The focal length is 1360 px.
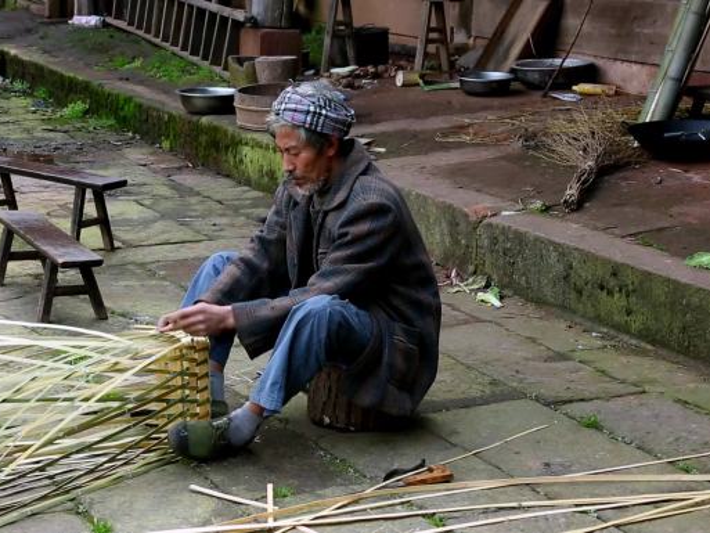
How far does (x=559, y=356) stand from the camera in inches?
223

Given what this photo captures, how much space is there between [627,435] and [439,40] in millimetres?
6413

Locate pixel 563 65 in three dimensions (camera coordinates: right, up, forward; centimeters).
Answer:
(149, 143, 973)

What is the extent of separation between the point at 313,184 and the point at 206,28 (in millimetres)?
7828

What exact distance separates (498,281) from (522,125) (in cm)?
218

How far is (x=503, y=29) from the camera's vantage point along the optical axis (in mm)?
10582

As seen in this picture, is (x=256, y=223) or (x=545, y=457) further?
(x=256, y=223)

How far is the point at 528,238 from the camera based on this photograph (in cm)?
643

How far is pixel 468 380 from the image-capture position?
209 inches

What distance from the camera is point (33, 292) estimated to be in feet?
21.4

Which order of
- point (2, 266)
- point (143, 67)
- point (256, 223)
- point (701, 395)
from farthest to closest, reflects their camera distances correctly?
point (143, 67) → point (256, 223) → point (2, 266) → point (701, 395)

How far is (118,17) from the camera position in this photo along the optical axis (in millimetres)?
14391

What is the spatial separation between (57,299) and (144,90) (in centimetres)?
520

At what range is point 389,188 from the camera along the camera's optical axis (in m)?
4.51

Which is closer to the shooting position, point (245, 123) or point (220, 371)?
point (220, 371)

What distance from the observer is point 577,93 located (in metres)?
9.56

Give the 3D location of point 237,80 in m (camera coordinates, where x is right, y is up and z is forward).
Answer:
(-0.92, 1.45, 10.61)

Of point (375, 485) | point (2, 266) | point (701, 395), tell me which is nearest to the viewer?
point (375, 485)

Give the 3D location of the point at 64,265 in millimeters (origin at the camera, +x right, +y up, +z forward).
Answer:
(-1229, 6, 5723)

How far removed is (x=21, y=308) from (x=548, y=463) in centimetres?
286

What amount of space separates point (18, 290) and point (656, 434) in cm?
327

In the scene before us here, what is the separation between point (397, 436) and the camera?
464 cm

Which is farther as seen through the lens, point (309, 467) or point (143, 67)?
point (143, 67)
